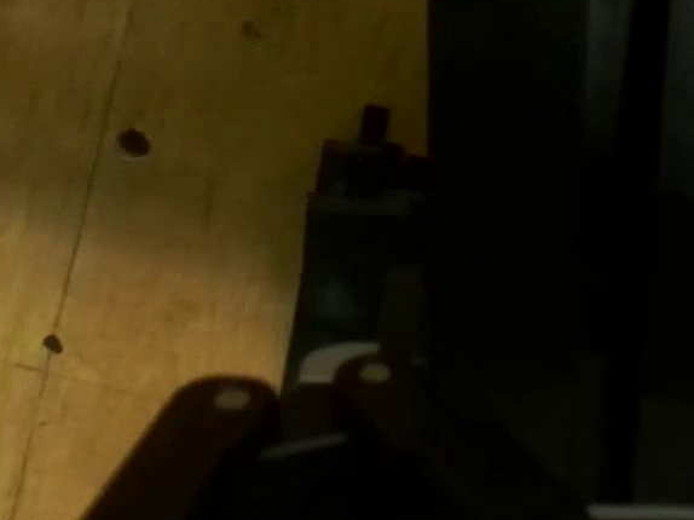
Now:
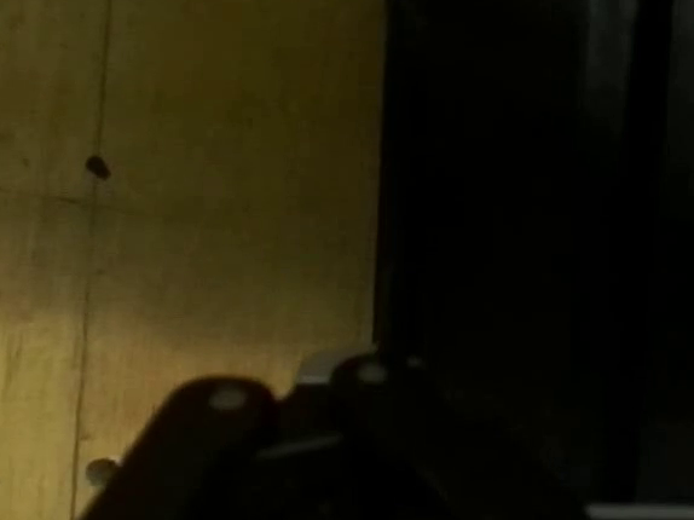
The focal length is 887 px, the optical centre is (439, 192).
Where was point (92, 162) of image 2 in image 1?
[49, 340]
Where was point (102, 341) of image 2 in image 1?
[36, 478]
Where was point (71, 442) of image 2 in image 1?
out of view
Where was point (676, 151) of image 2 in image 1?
moved
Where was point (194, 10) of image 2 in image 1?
[149, 236]
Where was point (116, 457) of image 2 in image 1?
out of view
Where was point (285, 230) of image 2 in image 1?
hidden
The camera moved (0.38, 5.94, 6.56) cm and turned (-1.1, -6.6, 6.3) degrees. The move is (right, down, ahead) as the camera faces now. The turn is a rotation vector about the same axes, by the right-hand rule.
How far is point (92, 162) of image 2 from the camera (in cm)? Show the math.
Same point in image 1: (49, 340)
Lens distortion: small
Without the rotation = (49, 340) rotated by (1.1, 6.6, -6.3) degrees = (183, 351)
Shift in y = 351 − 162 = 189 px
Pixels from centre = 351 − 192 = 159 px
Depth = (focal length × move down − pixels from centre × move ahead) / shift = (887 × 5.94 − 159 × 6.56) / 189 = (5268.78 − 1043.04) / 189 = 4225.74 / 189 = 22.4 cm
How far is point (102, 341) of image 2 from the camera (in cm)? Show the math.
Same point in image 1: (36, 478)
Lens distortion: small
Without the rotation = (36, 478) rotated by (1.1, 6.6, -6.3) degrees = (186, 483)
Shift in y = 483 − 341 = 142 px
Pixels from centre = 483 − 192 = 291 px
Depth = (focal length × move down − pixels from centre × move ahead) / shift = (887 × 5.94 − 291 × 6.56) / 142 = (5268.78 − 1908.96) / 142 = 3359.82 / 142 = 23.7 cm
